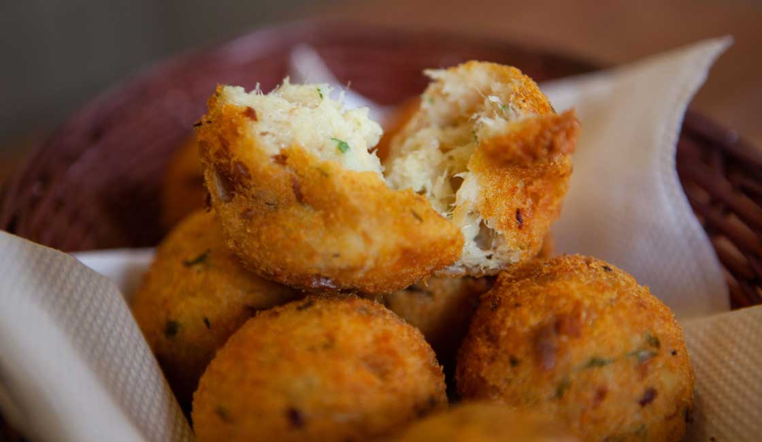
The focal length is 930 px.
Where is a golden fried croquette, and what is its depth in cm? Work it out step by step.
Location: (316, 194)
Edge pixels: (208, 114), (427, 275)
Size in pixels = sqrt((427 - 208)^2 + (275 - 114)^2) = 272 px
Physical size: about 4.9 cm
Distance from the camera = focal length * physical size / size in pixels = 930 * 4.9 / 272 = 16.8 cm
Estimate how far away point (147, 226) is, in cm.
27.5
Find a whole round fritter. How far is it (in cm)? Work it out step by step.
Location: (196, 300)
Edge pixels: (172, 389), (213, 215)
Size in pixels = sqrt((213 - 172)^2 + (389 - 215)^2) = 179 px
Physical size: about 3.6 cm
Distance from the camera = focal length * physical size / size in pixels = 930 * 3.6 / 179 = 18.7 cm
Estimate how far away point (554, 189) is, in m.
0.188
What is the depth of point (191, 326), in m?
0.187
